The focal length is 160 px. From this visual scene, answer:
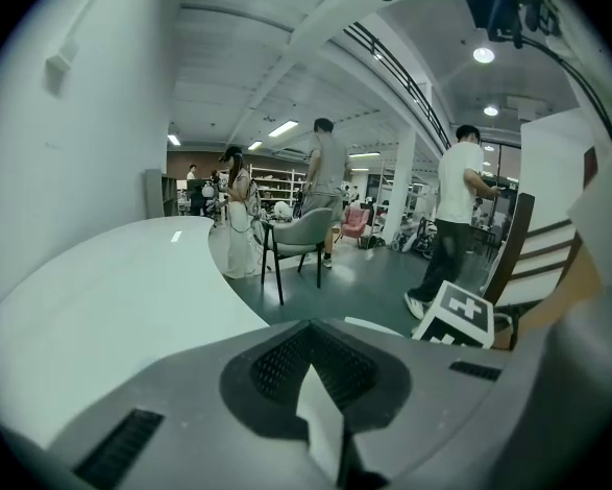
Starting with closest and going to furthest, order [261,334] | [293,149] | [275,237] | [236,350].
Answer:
[236,350] < [261,334] < [275,237] < [293,149]

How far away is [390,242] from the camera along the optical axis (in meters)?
2.94

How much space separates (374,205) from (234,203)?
327.3 centimetres

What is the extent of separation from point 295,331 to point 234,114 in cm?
418.2

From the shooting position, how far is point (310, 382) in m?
0.12

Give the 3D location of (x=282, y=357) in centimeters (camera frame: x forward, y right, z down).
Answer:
(7.2, -1.3, 5.9)

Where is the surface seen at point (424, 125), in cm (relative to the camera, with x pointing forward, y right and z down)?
(234.3, 251.0, -252.2)

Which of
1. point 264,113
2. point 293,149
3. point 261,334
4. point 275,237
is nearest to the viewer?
point 261,334

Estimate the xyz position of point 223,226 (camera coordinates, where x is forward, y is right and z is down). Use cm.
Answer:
(382.7, -215.1, -47.2)

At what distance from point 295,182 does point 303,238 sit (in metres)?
4.47

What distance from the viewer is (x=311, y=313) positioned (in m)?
1.17

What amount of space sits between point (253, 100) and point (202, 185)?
2044 mm

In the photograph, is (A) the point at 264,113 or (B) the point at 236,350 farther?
(A) the point at 264,113

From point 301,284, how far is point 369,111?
3.37 m

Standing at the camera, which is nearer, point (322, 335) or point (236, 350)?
point (236, 350)

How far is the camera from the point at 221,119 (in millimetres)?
2812

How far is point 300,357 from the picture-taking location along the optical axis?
3.45 inches

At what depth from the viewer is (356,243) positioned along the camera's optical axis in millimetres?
3549

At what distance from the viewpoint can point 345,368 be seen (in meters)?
0.07

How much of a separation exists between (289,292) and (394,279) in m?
1.29

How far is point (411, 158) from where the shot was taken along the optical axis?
2415mm

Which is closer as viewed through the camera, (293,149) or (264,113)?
(264,113)

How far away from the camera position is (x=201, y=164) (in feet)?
13.54
